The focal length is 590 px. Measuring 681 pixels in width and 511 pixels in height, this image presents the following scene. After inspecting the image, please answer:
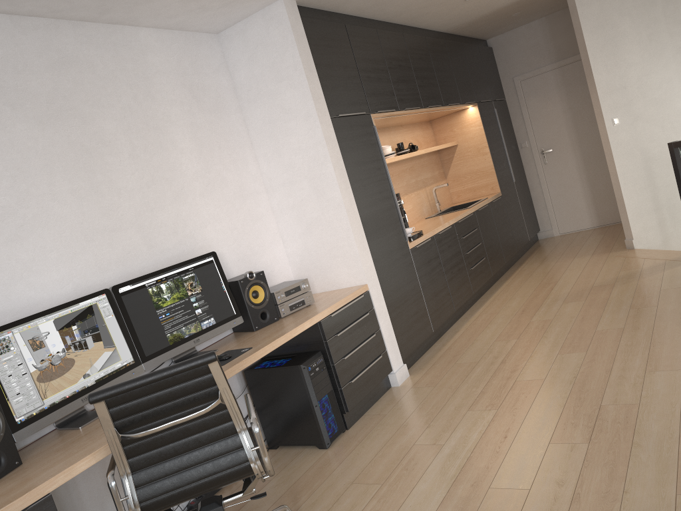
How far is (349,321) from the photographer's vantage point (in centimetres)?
376

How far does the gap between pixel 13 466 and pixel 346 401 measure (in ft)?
6.01

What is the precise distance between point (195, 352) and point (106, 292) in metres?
0.68

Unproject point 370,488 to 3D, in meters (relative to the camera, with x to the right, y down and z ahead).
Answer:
(0.15, 1.12, 2.85)

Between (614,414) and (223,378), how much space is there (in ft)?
6.23

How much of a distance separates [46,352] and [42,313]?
176 millimetres

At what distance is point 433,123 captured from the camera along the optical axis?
6988mm

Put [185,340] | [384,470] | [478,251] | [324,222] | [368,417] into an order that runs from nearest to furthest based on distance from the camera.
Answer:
1. [384,470]
2. [185,340]
3. [368,417]
4. [324,222]
5. [478,251]

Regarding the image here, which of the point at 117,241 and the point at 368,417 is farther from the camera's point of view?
the point at 368,417

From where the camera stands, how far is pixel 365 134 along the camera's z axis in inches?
173

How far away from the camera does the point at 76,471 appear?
2140 millimetres

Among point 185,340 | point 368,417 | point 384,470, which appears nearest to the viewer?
point 384,470

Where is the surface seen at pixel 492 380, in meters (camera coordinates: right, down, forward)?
(0.95, 0.78, 3.70)

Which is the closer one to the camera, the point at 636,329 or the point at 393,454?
the point at 393,454

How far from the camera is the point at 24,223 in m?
2.76

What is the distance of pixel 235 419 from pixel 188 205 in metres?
1.73

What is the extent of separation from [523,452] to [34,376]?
2205 mm

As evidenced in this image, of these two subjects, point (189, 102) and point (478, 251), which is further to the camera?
point (478, 251)

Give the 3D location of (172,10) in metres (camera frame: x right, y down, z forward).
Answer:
(-0.99, -1.44, 3.46)

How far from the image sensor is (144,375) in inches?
82.2

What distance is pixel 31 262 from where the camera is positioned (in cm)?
275

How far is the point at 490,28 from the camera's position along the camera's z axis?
22.7 ft

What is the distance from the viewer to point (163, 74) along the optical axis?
3.65 meters
